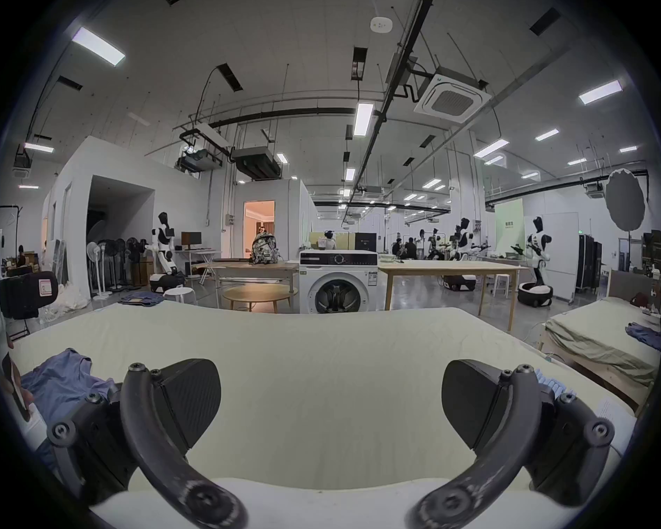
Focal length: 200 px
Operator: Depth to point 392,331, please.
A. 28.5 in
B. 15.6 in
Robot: A
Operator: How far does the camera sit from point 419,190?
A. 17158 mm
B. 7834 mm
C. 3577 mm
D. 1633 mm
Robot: B
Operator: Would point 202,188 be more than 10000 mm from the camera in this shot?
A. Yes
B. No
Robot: B
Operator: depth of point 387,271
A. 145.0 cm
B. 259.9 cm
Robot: A
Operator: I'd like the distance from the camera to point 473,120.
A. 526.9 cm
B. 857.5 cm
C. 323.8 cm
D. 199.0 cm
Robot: C
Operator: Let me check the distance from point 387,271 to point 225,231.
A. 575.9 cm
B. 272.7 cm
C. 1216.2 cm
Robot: A
